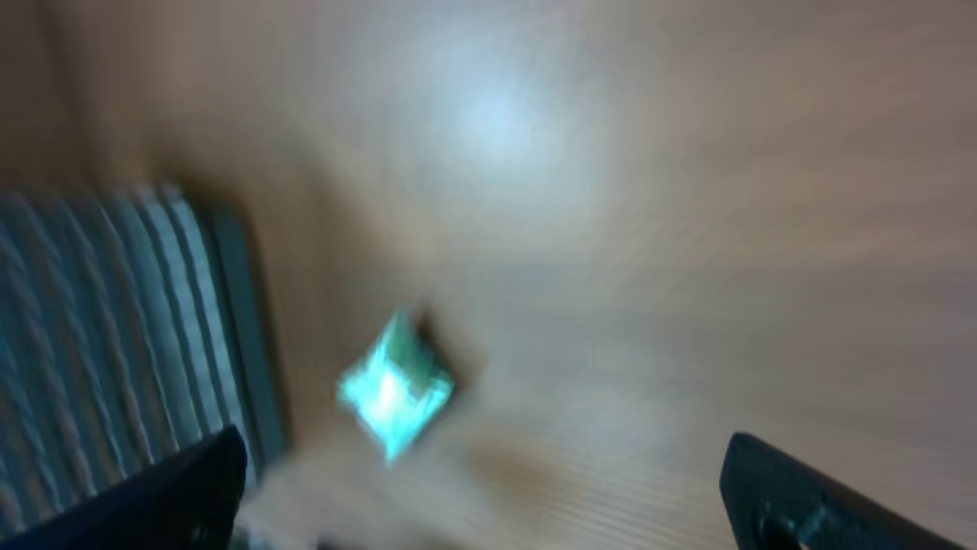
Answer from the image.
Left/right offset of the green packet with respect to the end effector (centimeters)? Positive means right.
-7.1
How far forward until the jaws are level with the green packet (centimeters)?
24.0
